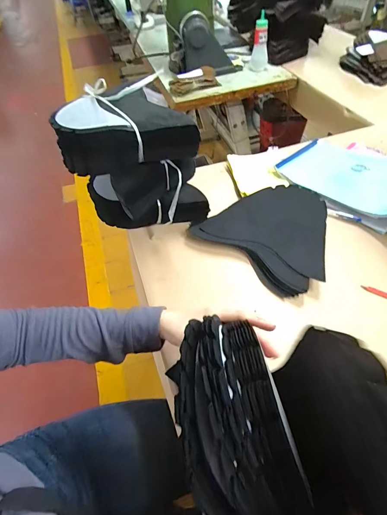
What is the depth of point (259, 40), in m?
1.22
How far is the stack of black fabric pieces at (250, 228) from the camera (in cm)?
61.8
